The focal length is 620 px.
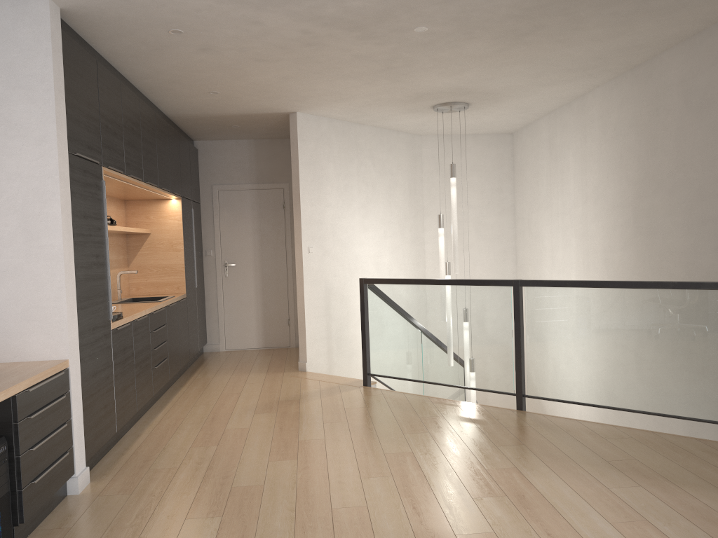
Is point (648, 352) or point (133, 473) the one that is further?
point (648, 352)

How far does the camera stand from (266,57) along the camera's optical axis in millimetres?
4509

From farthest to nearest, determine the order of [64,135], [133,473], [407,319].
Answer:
[407,319] > [133,473] > [64,135]

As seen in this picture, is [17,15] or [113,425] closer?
[17,15]

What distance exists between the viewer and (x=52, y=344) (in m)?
3.39

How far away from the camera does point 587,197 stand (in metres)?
6.12

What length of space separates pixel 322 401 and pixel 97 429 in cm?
194

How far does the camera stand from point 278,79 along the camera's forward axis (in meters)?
5.13

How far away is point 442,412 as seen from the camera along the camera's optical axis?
15.6 feet

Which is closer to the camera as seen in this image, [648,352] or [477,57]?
[648,352]

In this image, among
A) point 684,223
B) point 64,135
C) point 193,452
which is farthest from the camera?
point 684,223

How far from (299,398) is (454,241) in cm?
224

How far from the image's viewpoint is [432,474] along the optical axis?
3.52 meters

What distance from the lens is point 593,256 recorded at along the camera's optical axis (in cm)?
605

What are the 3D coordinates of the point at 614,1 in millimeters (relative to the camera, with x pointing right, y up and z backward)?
(1515, 1586, -3686)

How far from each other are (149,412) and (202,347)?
2.87m

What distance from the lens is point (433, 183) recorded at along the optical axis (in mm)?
8161

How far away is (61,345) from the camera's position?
340 centimetres

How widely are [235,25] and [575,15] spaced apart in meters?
2.12

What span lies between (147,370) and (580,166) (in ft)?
14.8

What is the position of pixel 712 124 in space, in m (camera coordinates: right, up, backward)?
(2.40, 0.98, -4.22)

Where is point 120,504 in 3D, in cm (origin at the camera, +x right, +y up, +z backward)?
(-126, -124, -327)

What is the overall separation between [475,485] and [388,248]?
4474mm
